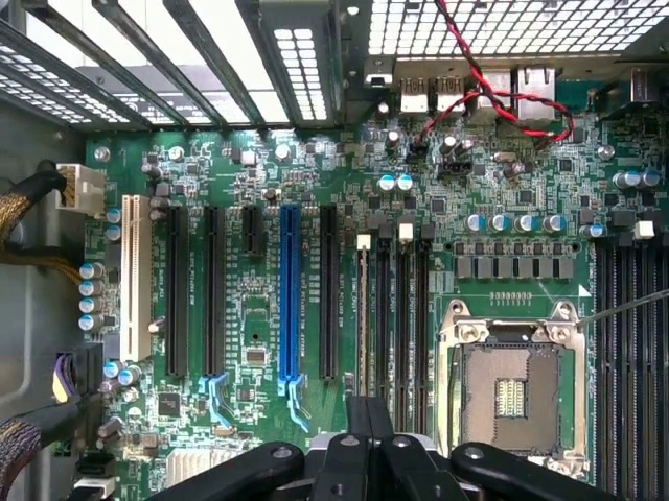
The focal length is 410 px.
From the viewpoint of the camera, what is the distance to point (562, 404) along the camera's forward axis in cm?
21.4

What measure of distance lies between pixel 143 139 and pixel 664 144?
0.279 m

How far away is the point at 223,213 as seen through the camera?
21.9cm

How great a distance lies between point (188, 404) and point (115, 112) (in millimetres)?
156

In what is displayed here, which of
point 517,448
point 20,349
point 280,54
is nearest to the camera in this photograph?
point 280,54

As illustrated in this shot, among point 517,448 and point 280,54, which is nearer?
point 280,54

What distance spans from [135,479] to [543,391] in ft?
0.735

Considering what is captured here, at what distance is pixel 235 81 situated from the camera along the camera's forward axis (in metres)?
0.166

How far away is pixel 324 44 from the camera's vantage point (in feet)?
0.444

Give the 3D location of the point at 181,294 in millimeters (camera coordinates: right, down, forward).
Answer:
(-82, 21, 220)

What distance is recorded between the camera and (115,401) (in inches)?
8.79

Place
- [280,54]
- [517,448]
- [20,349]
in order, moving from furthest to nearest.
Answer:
[517,448] → [20,349] → [280,54]

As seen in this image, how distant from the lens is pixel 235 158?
22.1 cm

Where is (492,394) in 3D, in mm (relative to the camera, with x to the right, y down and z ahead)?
(83, 73, 214)

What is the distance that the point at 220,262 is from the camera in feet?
0.723

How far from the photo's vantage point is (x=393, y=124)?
8.65 inches

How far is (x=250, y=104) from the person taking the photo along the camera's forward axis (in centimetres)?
19.2

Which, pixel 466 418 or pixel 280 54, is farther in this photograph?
pixel 466 418

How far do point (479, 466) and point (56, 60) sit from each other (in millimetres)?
187

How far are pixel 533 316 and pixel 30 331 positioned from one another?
253 millimetres

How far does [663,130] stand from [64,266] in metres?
0.323

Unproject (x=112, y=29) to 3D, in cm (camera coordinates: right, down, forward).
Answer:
(-7.1, -7.3, 13.1)
